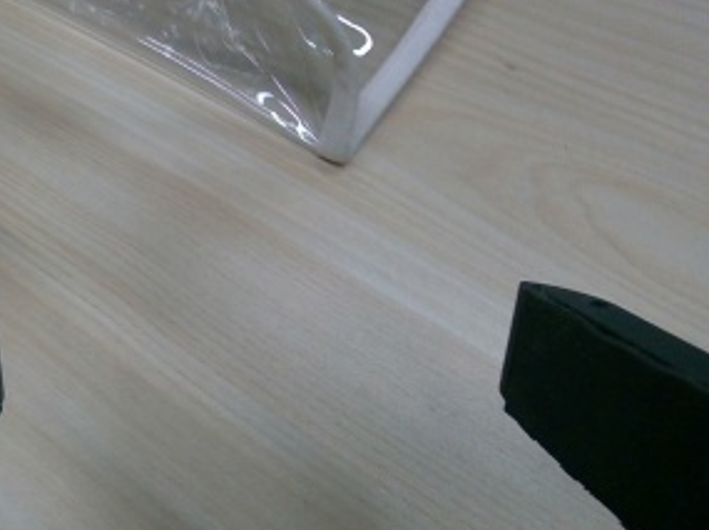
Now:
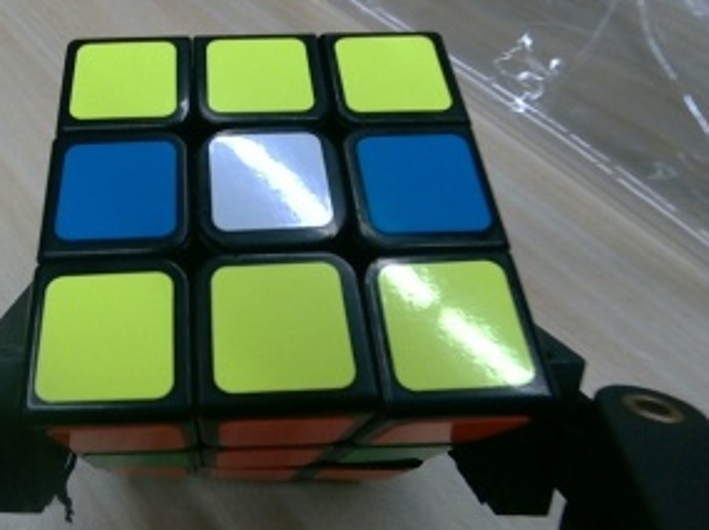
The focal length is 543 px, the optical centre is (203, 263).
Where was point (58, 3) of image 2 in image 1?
out of view
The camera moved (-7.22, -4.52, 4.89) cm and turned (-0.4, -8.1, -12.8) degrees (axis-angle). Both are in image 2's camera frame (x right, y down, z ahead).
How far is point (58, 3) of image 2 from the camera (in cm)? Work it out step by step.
Same point in image 1: out of view, so can't triangulate
Depth ~ 18.7 cm
